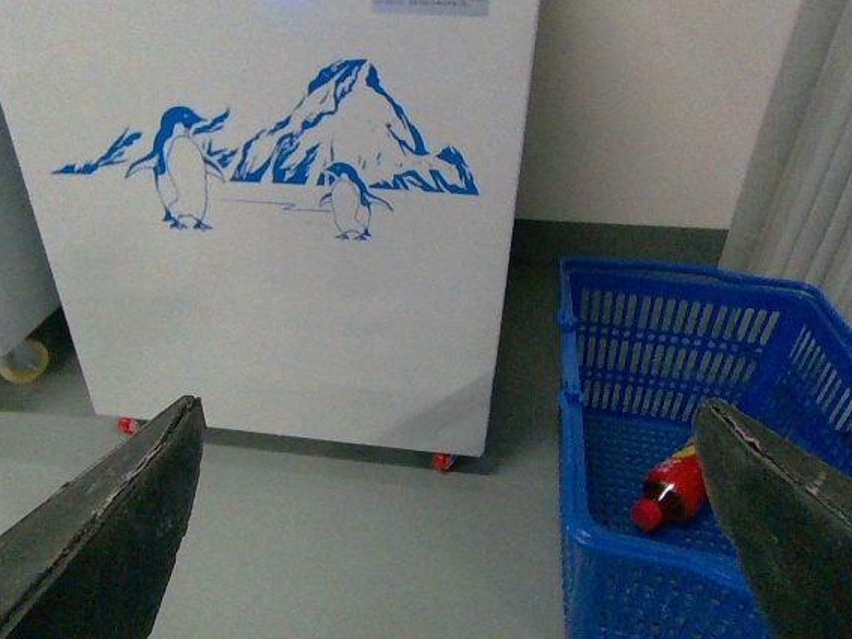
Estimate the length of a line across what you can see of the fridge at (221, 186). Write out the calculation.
True size: about 52.6 cm
Edge pixels: (27, 186), (516, 186)
Apparent size = 516 - 27 = 489 px
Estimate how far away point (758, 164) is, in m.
1.002
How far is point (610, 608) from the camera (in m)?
0.538
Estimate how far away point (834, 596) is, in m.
0.072
